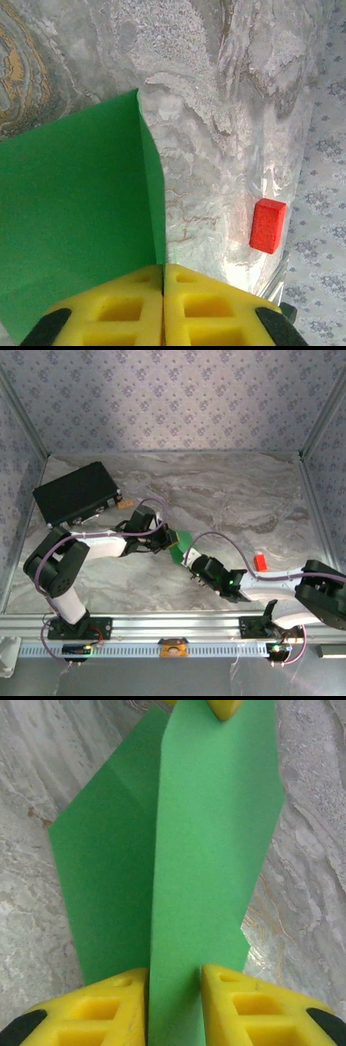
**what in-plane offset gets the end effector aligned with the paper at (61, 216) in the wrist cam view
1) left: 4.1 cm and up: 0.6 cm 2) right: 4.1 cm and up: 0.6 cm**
1

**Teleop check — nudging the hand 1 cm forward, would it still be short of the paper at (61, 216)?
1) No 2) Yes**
2

